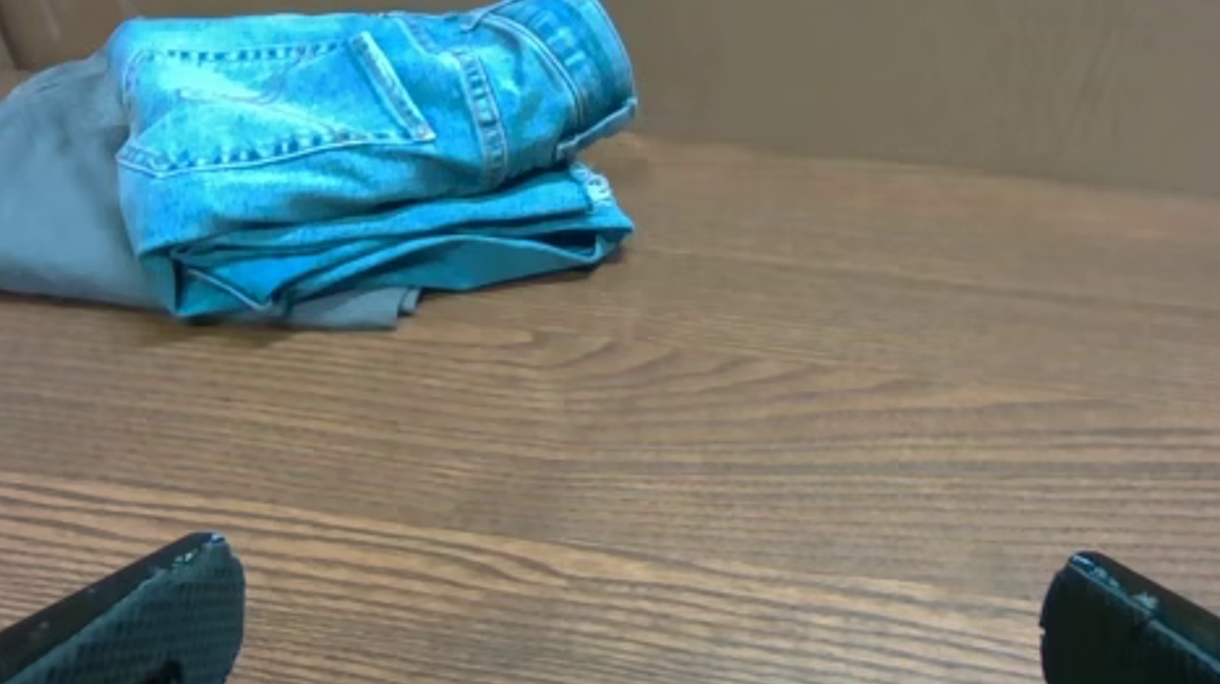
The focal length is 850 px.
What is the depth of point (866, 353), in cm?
41.2
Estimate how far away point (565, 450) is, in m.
0.342
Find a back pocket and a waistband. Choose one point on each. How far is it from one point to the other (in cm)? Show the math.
Back pocket: pixel (257, 103), depth ≈ 40.4 cm
Waistband: pixel (557, 9), depth ≈ 42.9 cm
Offset in the image plane ≈ 15.1 cm
Depth offset = 42.9 - 40.4 = 2.5 cm
Straight-line distance = √(offset in the image plane² + depth offset²) = √(15.1² + 2.5²) = 15.3 cm
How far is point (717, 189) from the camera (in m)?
0.555
